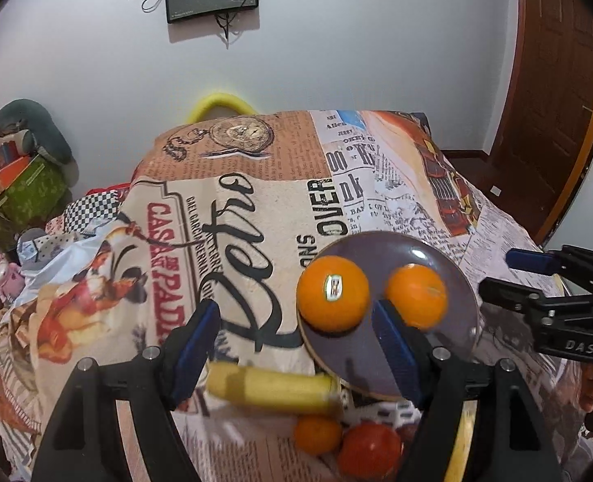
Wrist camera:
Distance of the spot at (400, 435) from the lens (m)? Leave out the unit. 0.151
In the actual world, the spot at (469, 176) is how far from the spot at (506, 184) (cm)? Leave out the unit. 41.5
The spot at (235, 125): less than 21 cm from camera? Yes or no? no
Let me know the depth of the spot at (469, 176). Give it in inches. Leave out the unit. 59.3
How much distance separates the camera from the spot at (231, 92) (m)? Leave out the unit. 1.027
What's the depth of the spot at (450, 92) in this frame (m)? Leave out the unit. 1.243
